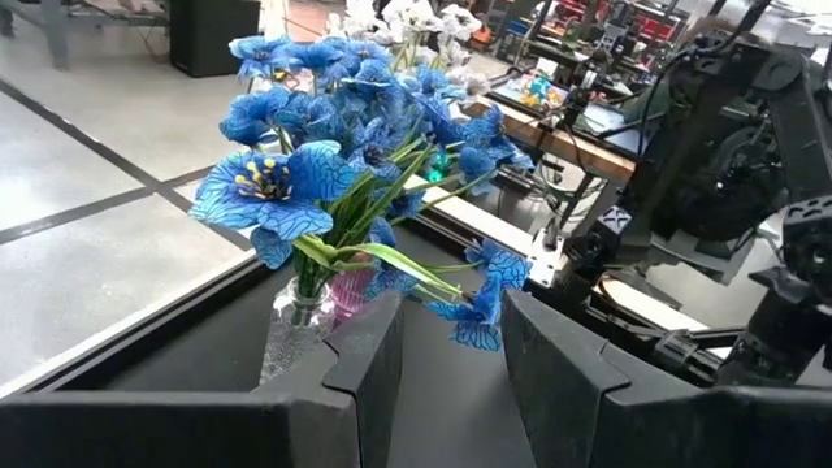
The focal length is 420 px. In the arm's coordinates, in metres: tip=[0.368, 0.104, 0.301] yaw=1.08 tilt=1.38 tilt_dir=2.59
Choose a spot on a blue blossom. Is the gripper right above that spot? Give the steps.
Blue blossom: at (261, 189)
Going straight down, the gripper lands: below the picture
Gap right in the picture ~ -0.054 m
Gap up in the picture ~ 0.005 m
Picture right, in the arm's axes = (cos(yaw), sin(yaw)) = (cos(1.08), sin(1.08)) = (0.471, 0.882)
Picture up, in the arm's axes = (-sin(yaw), cos(yaw)) = (-0.882, 0.471)
Move = gap right * picture right + gap up * picture up = -0.054 * (0.471, 0.882) + 0.005 * (-0.882, 0.471) = (-0.030, -0.045) m
Goal = tip + move = (0.368, 0.104) + (-0.030, -0.045) = (0.338, 0.059) m
Length of the move = sqrt((-0.030)**2 + (-0.045)**2) = 0.054 m
Lined up (within 0.02 m)? 0.054 >= 0.02, so no
